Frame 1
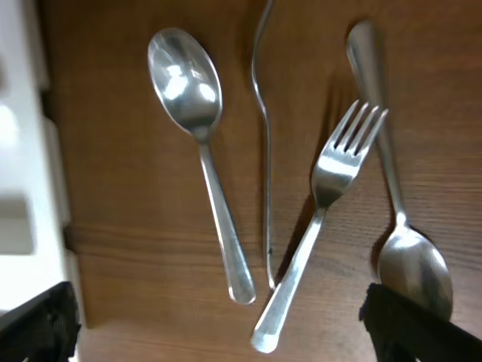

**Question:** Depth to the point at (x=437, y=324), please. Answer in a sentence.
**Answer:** Measured from the camera, the point at (x=437, y=324) is 7.1 cm away.

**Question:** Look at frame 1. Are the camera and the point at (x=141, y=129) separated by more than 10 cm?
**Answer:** yes

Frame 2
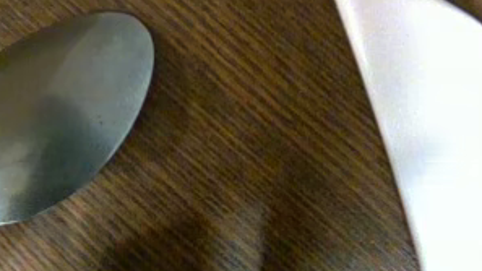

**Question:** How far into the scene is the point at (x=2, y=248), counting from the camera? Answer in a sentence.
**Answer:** In camera coordinates, the point at (x=2, y=248) has a depth of 9.9 cm.

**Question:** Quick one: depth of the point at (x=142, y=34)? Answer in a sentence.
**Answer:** The distance from the camera to the point at (x=142, y=34) comes out to 9.1 cm.

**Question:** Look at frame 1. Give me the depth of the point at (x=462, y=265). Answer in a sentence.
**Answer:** Looking through the camera, the point at (x=462, y=265) is about 22.1 cm away.

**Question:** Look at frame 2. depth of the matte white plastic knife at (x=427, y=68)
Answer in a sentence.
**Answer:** The matte white plastic knife at (x=427, y=68) lies at roughly 9.2 cm from the camera.

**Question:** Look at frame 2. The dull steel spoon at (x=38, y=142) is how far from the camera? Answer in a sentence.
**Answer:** From where the picture was taken, the dull steel spoon at (x=38, y=142) is about 8.3 cm away.

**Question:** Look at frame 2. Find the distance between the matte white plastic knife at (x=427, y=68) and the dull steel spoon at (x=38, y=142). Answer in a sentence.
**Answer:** Measured point to point, the matte white plastic knife at (x=427, y=68) and the dull steel spoon at (x=38, y=142) are 6.6 cm apart.

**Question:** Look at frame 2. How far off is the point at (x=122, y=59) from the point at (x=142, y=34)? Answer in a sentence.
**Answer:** The point at (x=122, y=59) lies at a distance from the point at (x=142, y=34) of about 0.6 cm.

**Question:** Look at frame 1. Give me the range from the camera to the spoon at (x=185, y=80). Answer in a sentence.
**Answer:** The camera is separated from the spoon at (x=185, y=80) by 20.5 cm.

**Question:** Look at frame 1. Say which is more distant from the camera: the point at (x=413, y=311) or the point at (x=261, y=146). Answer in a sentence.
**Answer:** Comparing the point at (x=413, y=311) with the point at (x=261, y=146), the object at greater depth is the point at (x=261, y=146).

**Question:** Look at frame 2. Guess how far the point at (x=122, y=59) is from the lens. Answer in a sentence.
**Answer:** Seen from the camera, the point at (x=122, y=59) lies at a depth of 8.9 cm.

